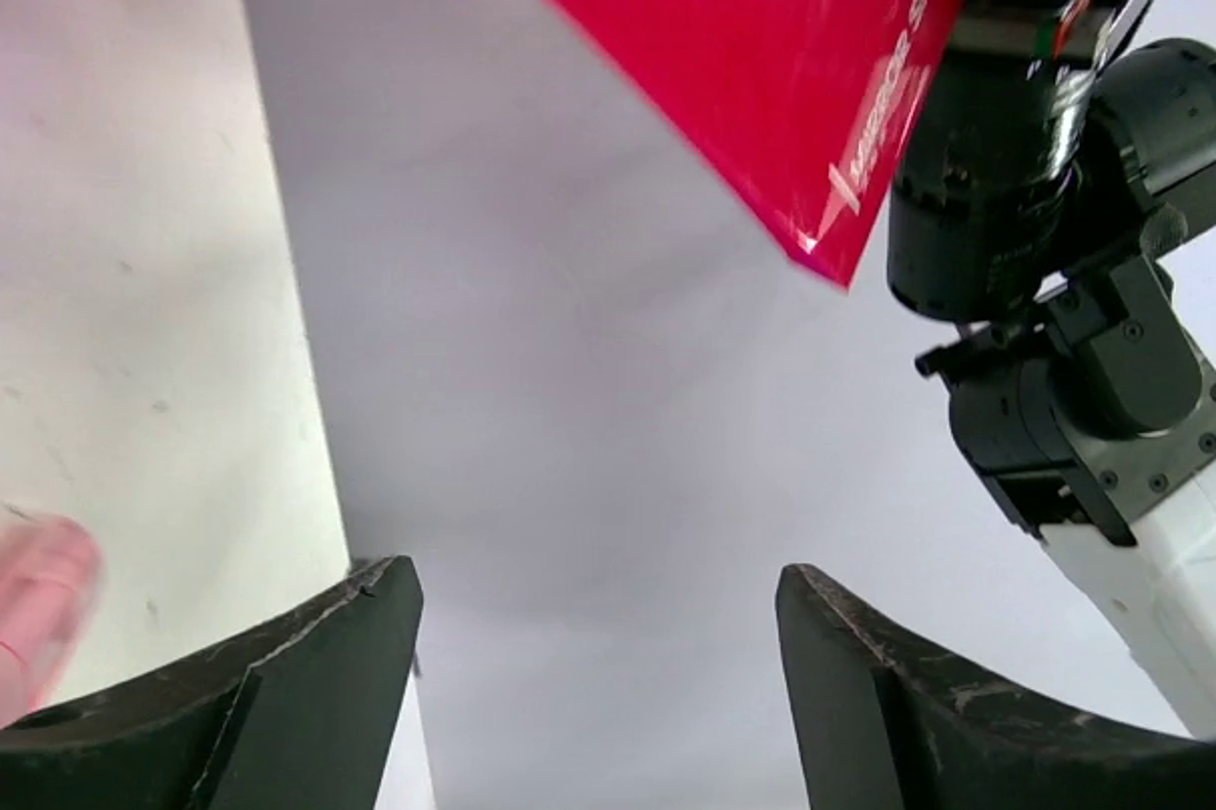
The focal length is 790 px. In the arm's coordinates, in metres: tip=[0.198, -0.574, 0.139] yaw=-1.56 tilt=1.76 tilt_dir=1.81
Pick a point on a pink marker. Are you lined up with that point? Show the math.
Pink marker: pixel (47, 556)
Spot straight below the gripper: (45, 651)
Error right in the image ≈ -0.018 m
Error up in the image ≈ -0.007 m (measured in the arm's xy plane; from this camera angle, the point appears above the landing spot)
Image right, in the arm's axes = (cos(yaw), sin(yaw)) = (cos(-1.56), sin(-1.56)) = (0.011, -1.000)
Image up, in the arm's axes = (-sin(yaw), cos(yaw)) = (1.000, 0.011)
Move = error right × image right + error up × image up = -0.018 × (0.011, -1.000) + (-0.007) × (1.000, 0.011) = (-0.007, 0.018) m
Goal = tip + move = (0.198, -0.574) + (-0.007, 0.018) = (0.191, -0.556) m
Length of the move = √((-0.007)² + 0.018²) = 0.019 m
Lined up (within 0.02 m)? 0.019 < 0.02, so yes
